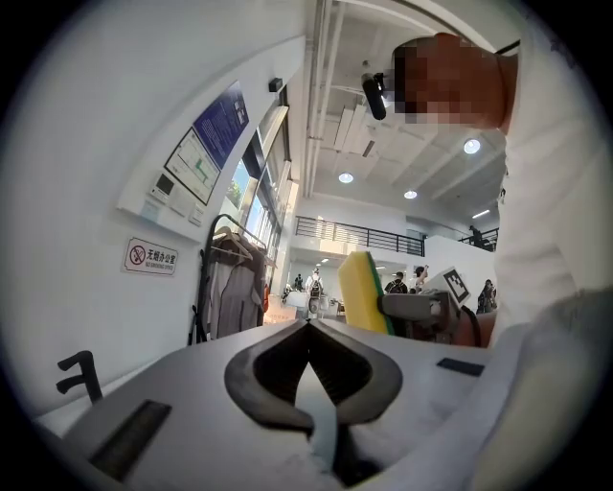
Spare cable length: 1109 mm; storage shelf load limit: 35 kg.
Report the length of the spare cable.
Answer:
1109 mm
What's the 3D distance point (x=242, y=210) to point (x=332, y=149)? Round it. Use a full sentence.
Answer:
The actual distance between point (x=242, y=210) and point (x=332, y=149) is close to 3.9 m.
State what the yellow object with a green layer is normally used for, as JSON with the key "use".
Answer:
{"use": "scrubbing and cleaning surfaces or dishes"}
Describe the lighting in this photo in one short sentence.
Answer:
The room is brightly lit by daylight from the windows and by ceiling lights.
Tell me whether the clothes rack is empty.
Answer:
No, clothes hang on it.
Next, the distance between point (x=318, y=233) and the sponge @ (x=362, y=292). Round it. Use a full sentence.
Answer:
The estimated distance from the sponge @ (x=362, y=292) to point (x=318, y=233) is 5.2 m.
Estimate how far from the lens the sponge @ (x=362, y=292) is. Round it. Use a full sentence.
Answer:
Along the camera's viewing axis, the sponge @ (x=362, y=292) is 0.2 m out.
